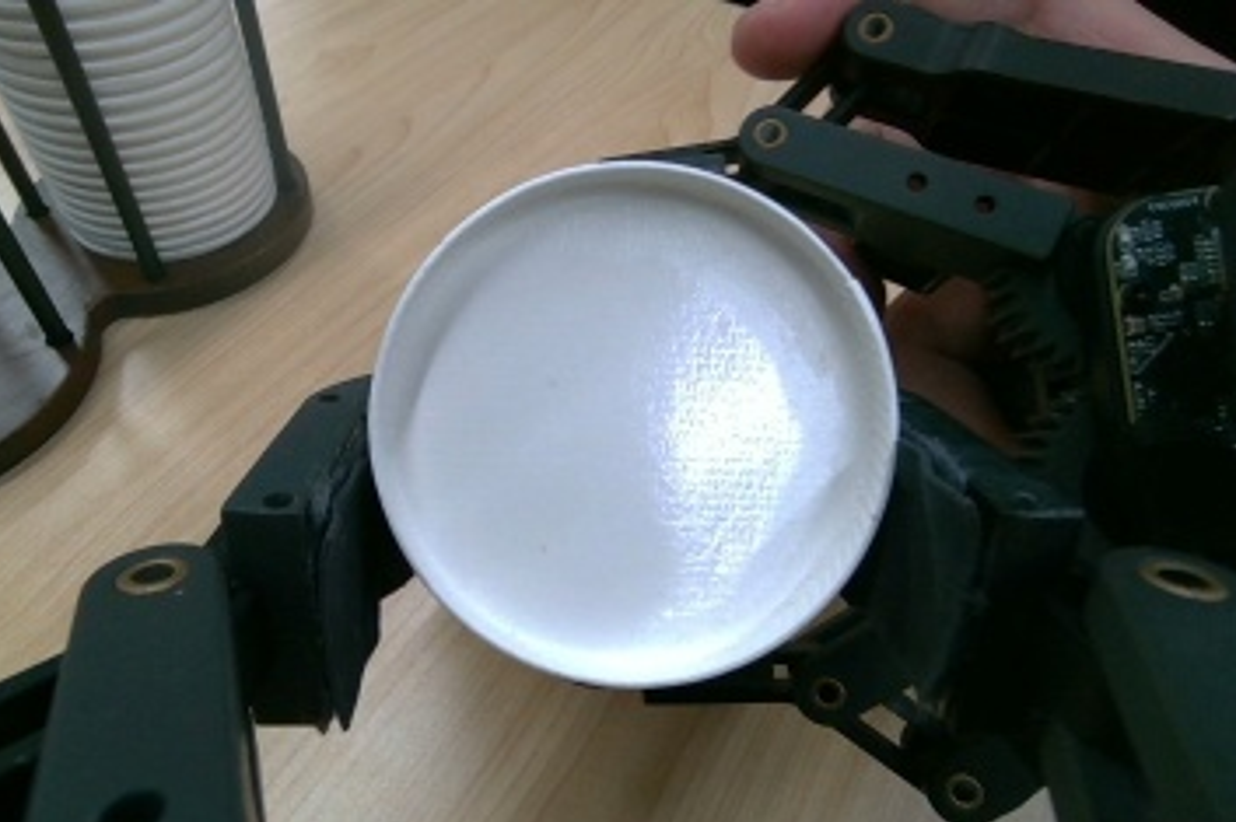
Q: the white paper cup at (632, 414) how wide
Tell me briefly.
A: Somewhere near 5.7 cm.
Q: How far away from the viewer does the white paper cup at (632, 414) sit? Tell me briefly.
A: Depth: 8.6 cm.
